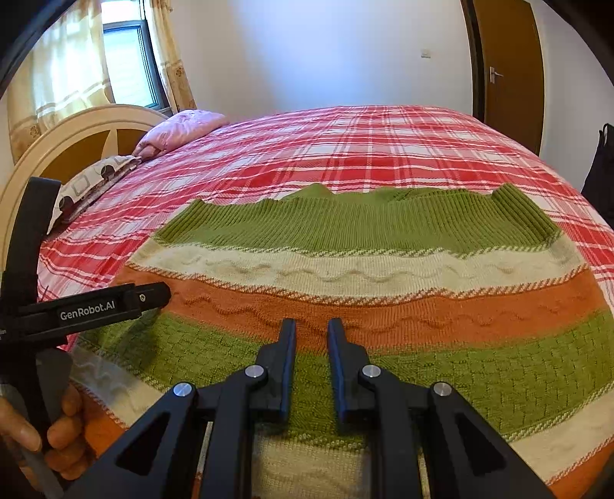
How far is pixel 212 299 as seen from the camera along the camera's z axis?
143mm

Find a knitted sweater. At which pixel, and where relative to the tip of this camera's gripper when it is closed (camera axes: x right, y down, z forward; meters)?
(365, 269), offset (0.032, -0.033, 0.011)

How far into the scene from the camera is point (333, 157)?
0.338 m

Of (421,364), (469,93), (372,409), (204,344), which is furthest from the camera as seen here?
(469,93)

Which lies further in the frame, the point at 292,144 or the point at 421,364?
the point at 292,144

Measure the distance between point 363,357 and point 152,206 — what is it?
460mm

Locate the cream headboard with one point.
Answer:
(77,131)

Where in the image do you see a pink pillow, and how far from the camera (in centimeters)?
(180,131), 100.1 centimeters

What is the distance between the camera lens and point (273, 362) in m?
0.085

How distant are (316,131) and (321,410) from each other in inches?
23.56

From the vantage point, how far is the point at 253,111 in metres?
1.855

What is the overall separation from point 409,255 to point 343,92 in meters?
2.094

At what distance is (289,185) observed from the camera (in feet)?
0.941

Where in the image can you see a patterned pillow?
(96, 177)

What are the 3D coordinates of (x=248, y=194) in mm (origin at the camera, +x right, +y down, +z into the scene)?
(-80, -91, 291)

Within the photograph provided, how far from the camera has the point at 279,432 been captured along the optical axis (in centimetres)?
8.2

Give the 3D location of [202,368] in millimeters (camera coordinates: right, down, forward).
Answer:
(-58, 56, 109)

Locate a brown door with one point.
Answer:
(507, 77)

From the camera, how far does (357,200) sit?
0.225m

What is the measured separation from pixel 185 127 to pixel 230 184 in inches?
44.12

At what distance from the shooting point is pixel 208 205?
0.249 m

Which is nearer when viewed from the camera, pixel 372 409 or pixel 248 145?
pixel 372 409
